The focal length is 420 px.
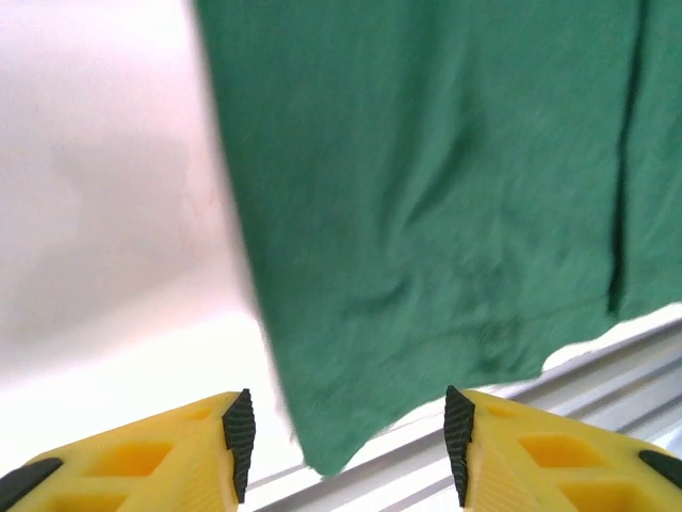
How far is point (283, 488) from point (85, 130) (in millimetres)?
142

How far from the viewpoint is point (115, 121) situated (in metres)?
0.114

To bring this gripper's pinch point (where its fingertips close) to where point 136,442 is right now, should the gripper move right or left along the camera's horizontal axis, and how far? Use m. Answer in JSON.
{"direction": "left", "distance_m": 0.037}

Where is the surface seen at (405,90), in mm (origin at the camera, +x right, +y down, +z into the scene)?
(22, -57, 145)

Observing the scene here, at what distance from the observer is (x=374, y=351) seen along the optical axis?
0.164m

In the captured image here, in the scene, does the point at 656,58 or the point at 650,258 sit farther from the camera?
the point at 650,258

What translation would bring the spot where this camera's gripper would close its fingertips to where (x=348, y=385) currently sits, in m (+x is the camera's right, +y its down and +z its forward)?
(0.001, 0.015, 0.068)

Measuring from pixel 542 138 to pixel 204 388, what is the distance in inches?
6.62

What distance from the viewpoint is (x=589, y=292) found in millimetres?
218

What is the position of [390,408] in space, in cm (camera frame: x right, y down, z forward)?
(2.0, 6.3, 17.2)

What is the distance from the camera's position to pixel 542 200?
18.8cm

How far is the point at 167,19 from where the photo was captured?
0.115m

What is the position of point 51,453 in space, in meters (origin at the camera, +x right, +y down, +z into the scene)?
(-0.046, 0.031, 0.065)

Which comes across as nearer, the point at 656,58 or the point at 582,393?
the point at 656,58

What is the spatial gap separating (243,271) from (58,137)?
6.3 centimetres

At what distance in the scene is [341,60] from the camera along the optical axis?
133 millimetres

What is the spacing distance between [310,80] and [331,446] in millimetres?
133

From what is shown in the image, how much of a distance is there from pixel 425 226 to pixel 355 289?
3.7 cm

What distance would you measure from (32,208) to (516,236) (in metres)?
0.176

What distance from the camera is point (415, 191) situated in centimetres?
15.6

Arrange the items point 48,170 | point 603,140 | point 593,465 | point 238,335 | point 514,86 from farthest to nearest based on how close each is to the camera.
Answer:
point 603,140, point 514,86, point 238,335, point 48,170, point 593,465

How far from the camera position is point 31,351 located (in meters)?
0.116

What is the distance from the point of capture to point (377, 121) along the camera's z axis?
14.3cm

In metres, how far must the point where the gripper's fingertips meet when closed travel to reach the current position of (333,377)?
0.065

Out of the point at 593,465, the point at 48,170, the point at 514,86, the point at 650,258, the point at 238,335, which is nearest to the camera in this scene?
the point at 593,465

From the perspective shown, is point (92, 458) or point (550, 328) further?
point (550, 328)

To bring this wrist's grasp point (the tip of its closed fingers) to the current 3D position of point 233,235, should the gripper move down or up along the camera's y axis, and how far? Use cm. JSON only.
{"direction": "up", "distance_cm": 4.1}
